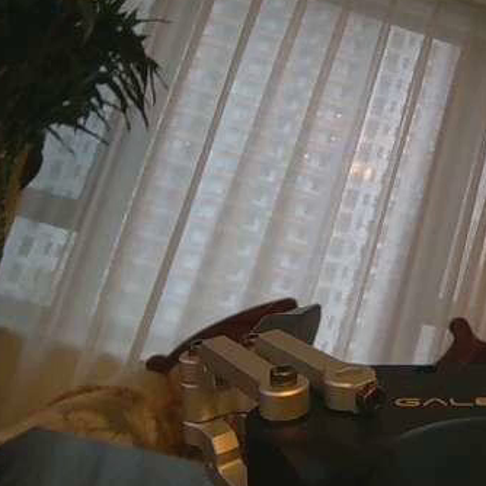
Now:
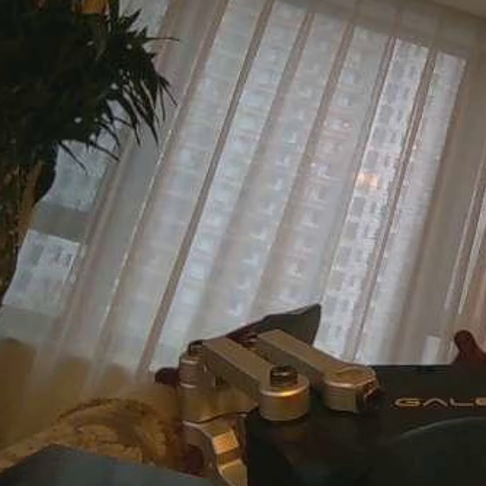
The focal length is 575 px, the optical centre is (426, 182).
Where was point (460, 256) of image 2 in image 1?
[455, 245]
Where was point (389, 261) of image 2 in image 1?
[383, 251]
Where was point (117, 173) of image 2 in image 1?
[107, 160]
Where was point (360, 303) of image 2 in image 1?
[354, 293]
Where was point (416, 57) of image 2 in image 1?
[411, 45]
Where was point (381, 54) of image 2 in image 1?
[376, 42]
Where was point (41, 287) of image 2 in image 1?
[30, 276]
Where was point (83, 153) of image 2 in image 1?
[72, 137]
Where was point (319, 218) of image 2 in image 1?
[312, 209]
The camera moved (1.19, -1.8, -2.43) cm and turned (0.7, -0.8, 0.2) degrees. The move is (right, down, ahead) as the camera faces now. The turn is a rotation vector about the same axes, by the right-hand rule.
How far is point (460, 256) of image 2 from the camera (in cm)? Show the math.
Same point in image 1: (455, 245)
Lens distortion: small
Without the rotation = (455, 245) rotated by (-0.7, 0.8, -0.2) degrees = (463, 252)
Parallax in y = 252 - 256 = -4 px, too small to triangulate
Depth by eye ~ 251.8 cm
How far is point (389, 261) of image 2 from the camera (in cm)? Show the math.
Same point in image 1: (383, 251)
Lens distortion: small
Without the rotation = (383, 251) rotated by (-0.7, 0.8, -0.2) degrees = (391, 258)
Parallax in y = 258 - 261 = -3 px, too small to triangulate
Depth by eye ~ 246.0 cm
